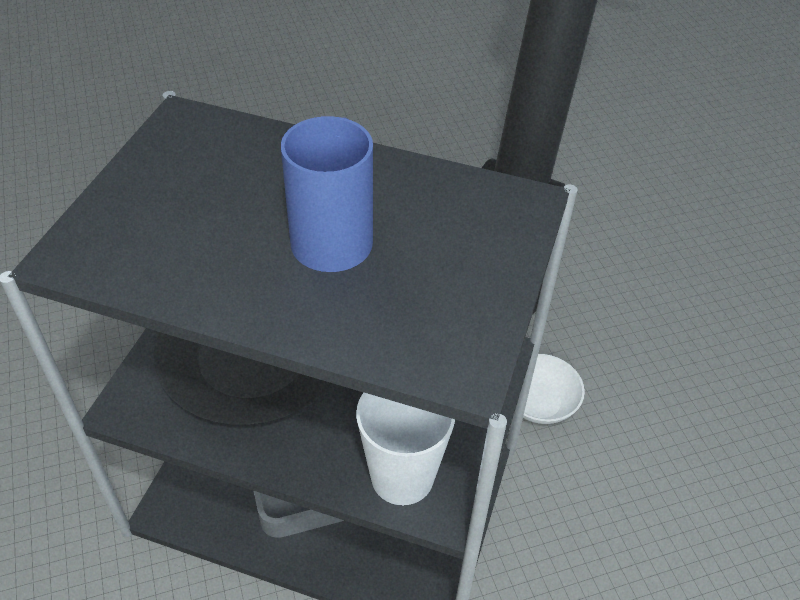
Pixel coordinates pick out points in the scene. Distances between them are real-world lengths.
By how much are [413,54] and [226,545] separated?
111.7 cm

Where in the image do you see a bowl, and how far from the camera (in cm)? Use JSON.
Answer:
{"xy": [553, 391], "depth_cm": 121.0}

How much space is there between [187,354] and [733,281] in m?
0.884

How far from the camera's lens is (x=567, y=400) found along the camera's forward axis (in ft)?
3.914

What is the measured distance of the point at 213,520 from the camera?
105.5cm

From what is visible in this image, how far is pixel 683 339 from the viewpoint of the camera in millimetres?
1284

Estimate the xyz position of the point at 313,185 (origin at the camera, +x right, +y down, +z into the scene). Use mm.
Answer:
(-66, -87, 651)

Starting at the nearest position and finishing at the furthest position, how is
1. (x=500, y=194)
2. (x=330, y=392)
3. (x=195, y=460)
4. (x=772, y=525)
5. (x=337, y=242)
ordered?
(x=337, y=242)
(x=500, y=194)
(x=195, y=460)
(x=330, y=392)
(x=772, y=525)

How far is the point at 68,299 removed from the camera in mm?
702

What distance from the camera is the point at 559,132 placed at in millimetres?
1103

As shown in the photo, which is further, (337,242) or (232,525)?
(232,525)

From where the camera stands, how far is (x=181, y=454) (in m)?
0.859

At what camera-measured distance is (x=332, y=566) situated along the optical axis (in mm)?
1020

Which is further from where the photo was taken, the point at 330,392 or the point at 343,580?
the point at 343,580

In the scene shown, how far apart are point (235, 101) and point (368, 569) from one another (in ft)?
3.230

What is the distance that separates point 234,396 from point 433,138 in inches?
32.67

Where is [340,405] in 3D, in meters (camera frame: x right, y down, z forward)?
(-0.063, 0.111, 0.902)

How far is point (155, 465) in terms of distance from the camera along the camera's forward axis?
112.0cm
